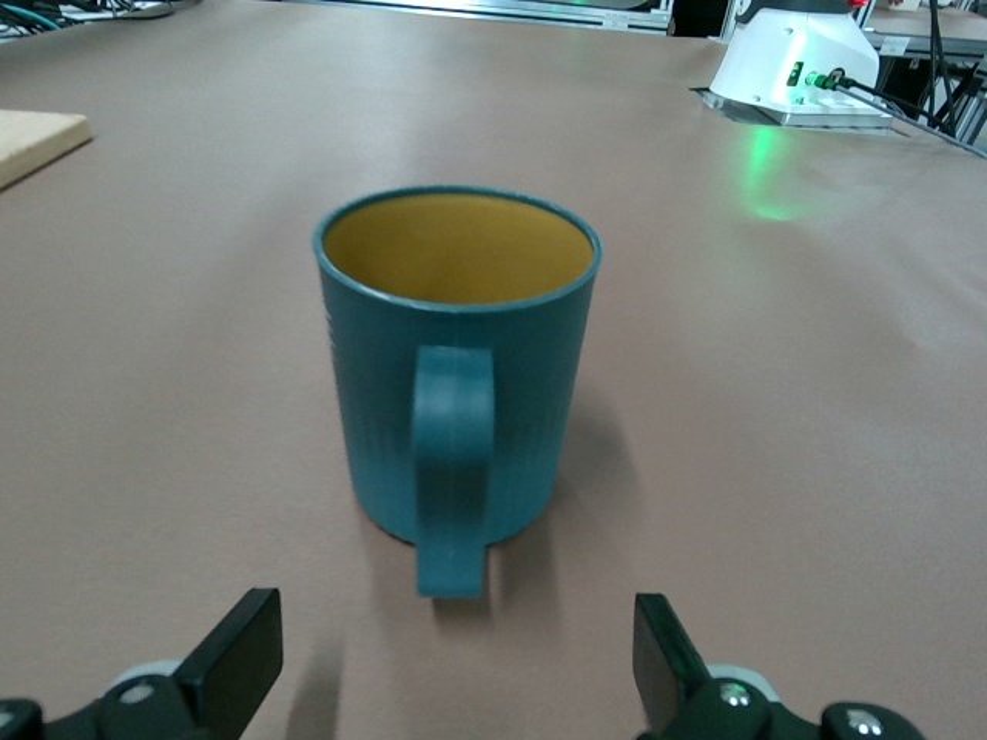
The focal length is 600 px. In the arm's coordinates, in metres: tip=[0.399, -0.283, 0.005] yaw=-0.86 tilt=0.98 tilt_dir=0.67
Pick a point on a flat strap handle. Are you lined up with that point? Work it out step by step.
Flat strap handle: at (454, 463)
Spot straight below the gripper: (460, 602)
Offset right in the picture ≈ -0.002 m
Offset up in the picture ≈ 0.006 m
Picture right, in the arm's axes = (cos(yaw), sin(yaw)) = (cos(-0.86), sin(-0.86)) = (0.652, -0.758)
Picture up, in the arm's axes = (-sin(yaw), cos(yaw)) = (0.758, 0.652)
Move = offset right × picture right + offset up × picture up = -0.002 × (0.652, -0.758) + 0.006 × (0.758, 0.652) = (0.003, 0.005) m
New position = tip + move = (0.399, -0.283) + (0.003, 0.005) = (0.402, -0.278) m
Length of the move = √(0.003² + 0.005²) = 0.006 m
Lined up (within 0.02 m)? 0.006 < 0.02, so yes
